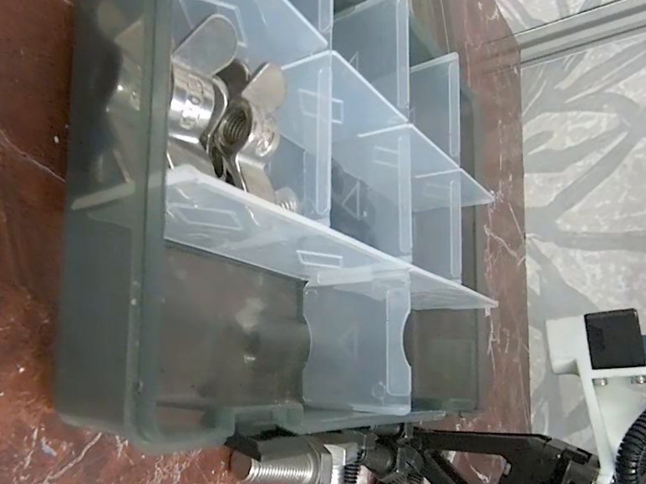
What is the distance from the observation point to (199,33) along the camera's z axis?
182mm

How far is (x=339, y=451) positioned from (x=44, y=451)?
15.2 cm

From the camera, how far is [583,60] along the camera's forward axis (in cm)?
82.3

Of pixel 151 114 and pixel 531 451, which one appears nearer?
pixel 151 114

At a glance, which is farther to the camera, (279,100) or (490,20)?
(490,20)

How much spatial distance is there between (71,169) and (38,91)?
0.082 feet

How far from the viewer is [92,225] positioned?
6.19 inches

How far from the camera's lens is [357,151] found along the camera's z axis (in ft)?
0.93

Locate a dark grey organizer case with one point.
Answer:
(108, 244)

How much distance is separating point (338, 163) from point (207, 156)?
106mm

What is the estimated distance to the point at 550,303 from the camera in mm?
779

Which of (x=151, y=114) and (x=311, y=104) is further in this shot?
(x=311, y=104)

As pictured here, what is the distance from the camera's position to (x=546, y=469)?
33.0cm

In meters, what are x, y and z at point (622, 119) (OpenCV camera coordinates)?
(0.350, -0.132, 0.791)

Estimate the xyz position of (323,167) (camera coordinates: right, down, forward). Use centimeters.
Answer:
(-0.2, -2.4, 21.1)

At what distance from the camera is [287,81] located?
0.22 metres

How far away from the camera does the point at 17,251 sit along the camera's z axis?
0.16 meters

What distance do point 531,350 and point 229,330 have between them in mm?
600
